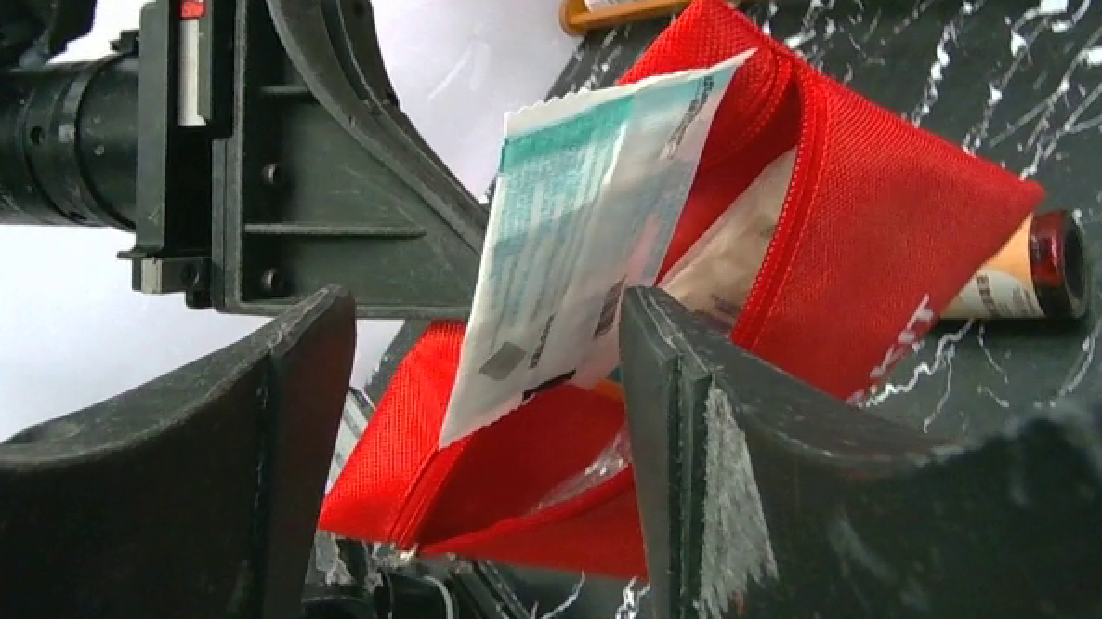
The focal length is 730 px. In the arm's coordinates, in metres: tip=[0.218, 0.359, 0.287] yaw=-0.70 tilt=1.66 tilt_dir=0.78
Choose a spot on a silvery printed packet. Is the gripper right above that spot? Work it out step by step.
Silvery printed packet: pixel (595, 164)
Going straight down, the gripper lands at: (982, 612)
Error right in the image ≈ 0.037 m (as if seen from straight overhead; perspective puts the point's pixel left of the landing spot)
Error up in the image ≈ 0.003 m
Image right, in the arm's axes = (cos(yaw), sin(yaw)) = (cos(-0.70), sin(-0.70)) = (0.765, -0.644)
Image up, in the arm's axes = (-sin(yaw), cos(yaw)) = (0.644, 0.765)
Move = error right × image right + error up × image up = 0.037 × (0.765, -0.644) + 0.003 × (0.644, 0.765) = (0.030, -0.022) m
Target = tip + move = (0.218, 0.359) + (0.030, -0.022) = (0.248, 0.337) m
Length of the move = √(0.030² + (-0.022)²) = 0.037 m
Lined up (within 0.02 m)? 0.037 ≥ 0.02, so no
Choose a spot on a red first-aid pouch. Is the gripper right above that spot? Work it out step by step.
Red first-aid pouch: pixel (892, 214)
Going straight down, the gripper lands at: (982, 612)
Error right in the image ≈ 0.068 m (as if seen from straight overhead; perspective puts the point's pixel left of the landing spot)
Error up in the image ≈ 0.018 m
Image right, in the arm's axes = (cos(yaw), sin(yaw)) = (cos(-0.70), sin(-0.70)) = (0.765, -0.644)
Image up, in the arm's axes = (-sin(yaw), cos(yaw)) = (0.644, 0.765)
Move = error right × image right + error up × image up = 0.068 × (0.765, -0.644) + 0.018 × (0.644, 0.765) = (0.064, -0.030) m
Target = tip + move = (0.218, 0.359) + (0.064, -0.030) = (0.282, 0.329) m
Length of the move = √(0.064² + (-0.030)²) = 0.071 m
Lined up (within 0.02 m)? 0.071 ≥ 0.02, so no
